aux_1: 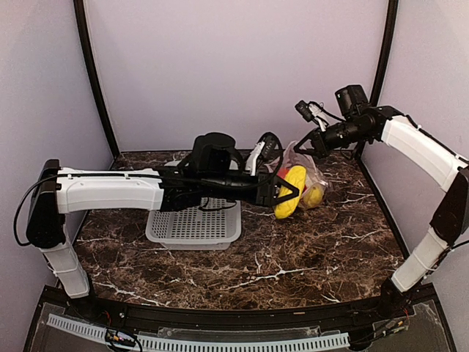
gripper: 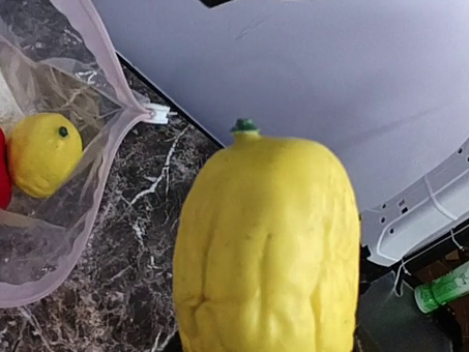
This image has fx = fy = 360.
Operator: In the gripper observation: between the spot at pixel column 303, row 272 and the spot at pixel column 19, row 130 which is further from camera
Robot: The spot at pixel column 19, row 130 is more distant.
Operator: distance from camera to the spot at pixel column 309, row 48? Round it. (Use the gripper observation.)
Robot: Somewhere near 21in.
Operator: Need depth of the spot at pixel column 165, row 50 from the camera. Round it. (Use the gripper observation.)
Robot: About 23in.
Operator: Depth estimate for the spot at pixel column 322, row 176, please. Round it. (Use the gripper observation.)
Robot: 3in.
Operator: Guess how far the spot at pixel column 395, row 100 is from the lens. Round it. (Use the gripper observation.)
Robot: That's 21in.
